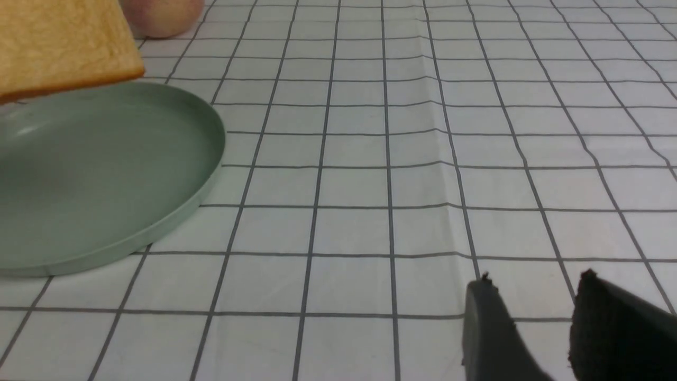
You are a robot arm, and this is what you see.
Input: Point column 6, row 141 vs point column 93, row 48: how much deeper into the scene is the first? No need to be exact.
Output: around 5 in
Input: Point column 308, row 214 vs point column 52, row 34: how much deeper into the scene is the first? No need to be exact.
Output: around 4 in
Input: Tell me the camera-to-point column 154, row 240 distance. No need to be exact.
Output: around 11 in
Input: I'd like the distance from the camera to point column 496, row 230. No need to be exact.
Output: around 11 in
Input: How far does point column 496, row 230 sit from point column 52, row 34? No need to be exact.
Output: around 10 in
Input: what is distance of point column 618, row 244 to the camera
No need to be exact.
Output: around 11 in
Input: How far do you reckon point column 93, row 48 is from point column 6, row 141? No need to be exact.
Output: around 8 in
